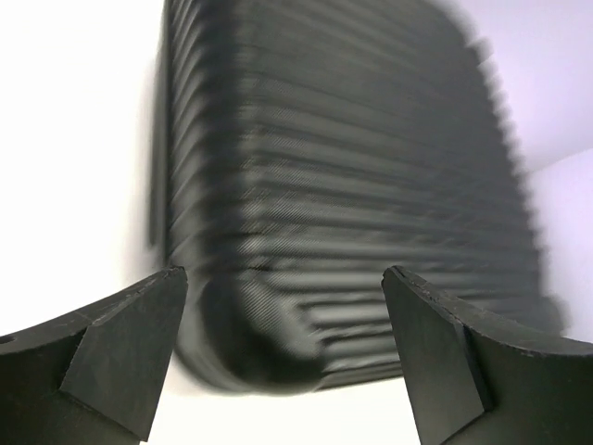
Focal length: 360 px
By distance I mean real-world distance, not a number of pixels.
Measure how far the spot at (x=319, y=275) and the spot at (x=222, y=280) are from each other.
2.4 inches
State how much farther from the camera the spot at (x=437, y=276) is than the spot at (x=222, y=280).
3.4 inches
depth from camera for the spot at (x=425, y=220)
11.8 inches
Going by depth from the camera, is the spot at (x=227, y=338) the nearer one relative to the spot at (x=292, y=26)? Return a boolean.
true
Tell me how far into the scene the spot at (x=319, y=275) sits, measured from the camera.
8.8 inches
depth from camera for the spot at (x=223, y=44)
9.8 inches
